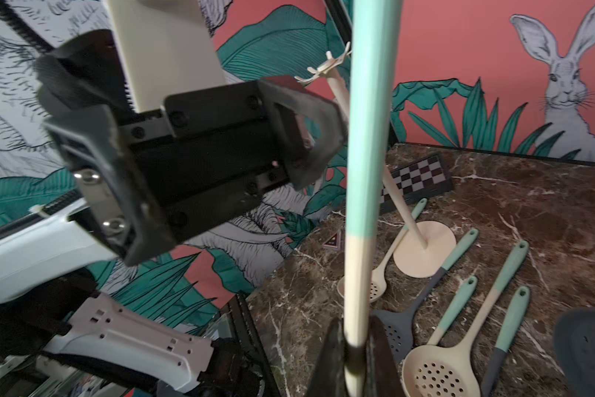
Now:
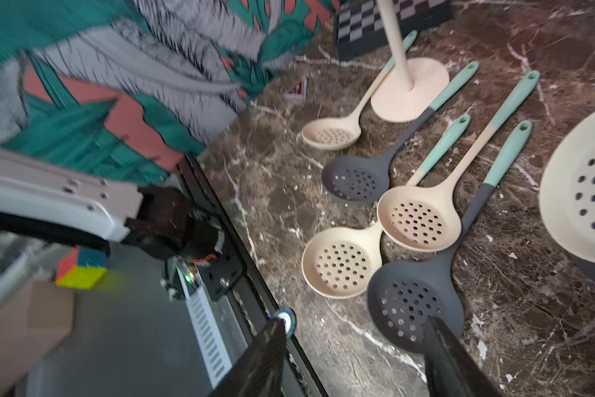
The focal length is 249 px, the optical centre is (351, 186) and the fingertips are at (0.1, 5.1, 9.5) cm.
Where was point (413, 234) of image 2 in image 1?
out of view
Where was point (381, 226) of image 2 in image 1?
[406, 390]
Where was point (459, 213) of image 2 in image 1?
[478, 378]
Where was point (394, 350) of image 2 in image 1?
out of view
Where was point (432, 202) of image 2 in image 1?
[453, 364]
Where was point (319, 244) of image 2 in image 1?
out of view
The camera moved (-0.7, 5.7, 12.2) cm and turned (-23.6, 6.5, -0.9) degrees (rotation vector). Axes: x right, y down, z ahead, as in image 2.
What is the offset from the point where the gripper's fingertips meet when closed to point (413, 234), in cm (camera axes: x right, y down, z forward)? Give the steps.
Same point in image 1: out of view, so can't triangulate
Estimated depth: about 30.2 cm
Right of the camera: about 7.5 cm
Down from the camera: about 5.4 cm
Offset = (right, down, depth) - fingertips = (7.5, 5.4, 30.2) - (0.1, 5.1, 9.5) = (7.4, 0.3, 20.7) cm
Would closing now pinch that exact spot? no
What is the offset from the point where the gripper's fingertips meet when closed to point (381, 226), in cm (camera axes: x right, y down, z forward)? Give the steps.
Same point in image 1: (406, 390)
Lens distortion: small, but non-square pixels can throw off triangulation
Estimated depth: about 29.1 cm
Right of the camera: about 3.5 cm
Down from the camera: about 4.4 cm
Offset = (right, down, depth) - fingertips = (3.5, 4.4, 29.1) - (0.1, 5.1, 9.5) = (3.4, -0.7, 19.6) cm
Would closing now pinch that exact spot? no
